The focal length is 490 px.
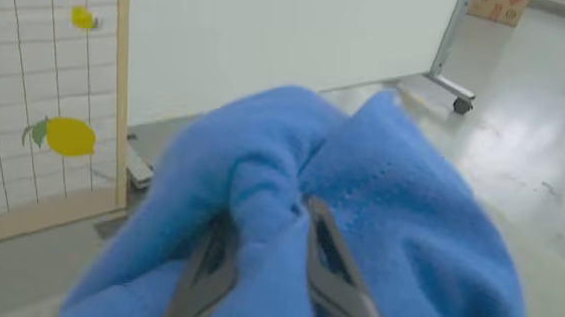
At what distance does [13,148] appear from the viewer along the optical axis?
2.507 feet

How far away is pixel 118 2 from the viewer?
73.7cm

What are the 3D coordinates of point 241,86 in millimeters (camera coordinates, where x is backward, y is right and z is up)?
(-1244, -105, 185)

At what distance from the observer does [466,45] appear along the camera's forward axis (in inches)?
89.77

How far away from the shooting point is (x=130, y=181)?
99.4 centimetres

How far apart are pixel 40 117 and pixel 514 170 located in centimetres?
132.6

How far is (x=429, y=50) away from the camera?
168.7 cm

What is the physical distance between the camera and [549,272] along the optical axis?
587mm

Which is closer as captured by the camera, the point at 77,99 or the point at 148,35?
the point at 77,99

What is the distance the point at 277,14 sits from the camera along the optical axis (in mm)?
1190

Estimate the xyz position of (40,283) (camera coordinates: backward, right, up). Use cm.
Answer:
(-80.7, -41.8, -21.5)

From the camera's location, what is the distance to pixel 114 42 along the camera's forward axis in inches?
30.32

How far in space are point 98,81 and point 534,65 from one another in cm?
206.8

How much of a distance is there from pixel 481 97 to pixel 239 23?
43.96 inches

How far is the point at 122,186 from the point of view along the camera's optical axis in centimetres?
95.0

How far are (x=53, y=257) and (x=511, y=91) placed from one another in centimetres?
177.8

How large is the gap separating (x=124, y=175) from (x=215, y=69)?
0.370m

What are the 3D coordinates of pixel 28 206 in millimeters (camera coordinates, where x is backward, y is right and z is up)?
(-844, -457, -84)

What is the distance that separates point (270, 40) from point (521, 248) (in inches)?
31.70
